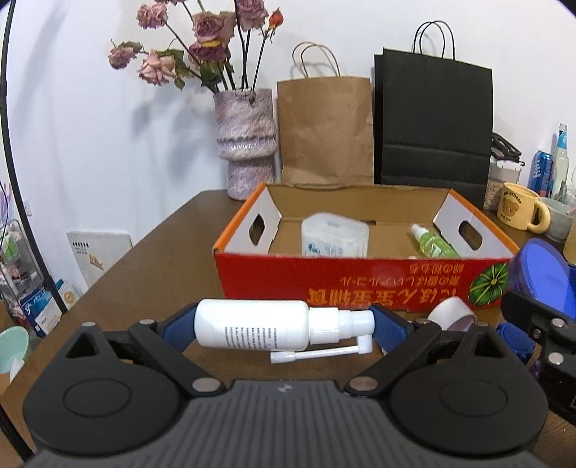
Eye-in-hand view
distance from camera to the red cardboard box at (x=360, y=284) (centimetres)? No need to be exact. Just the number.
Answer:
24
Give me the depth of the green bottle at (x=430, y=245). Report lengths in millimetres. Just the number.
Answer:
331
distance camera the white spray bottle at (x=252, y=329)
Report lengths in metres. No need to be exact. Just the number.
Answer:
0.13
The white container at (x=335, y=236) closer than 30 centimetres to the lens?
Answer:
yes
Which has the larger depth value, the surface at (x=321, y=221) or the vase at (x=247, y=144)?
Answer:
vase at (x=247, y=144)
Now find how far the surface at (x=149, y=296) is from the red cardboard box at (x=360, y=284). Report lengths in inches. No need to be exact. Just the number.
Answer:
10
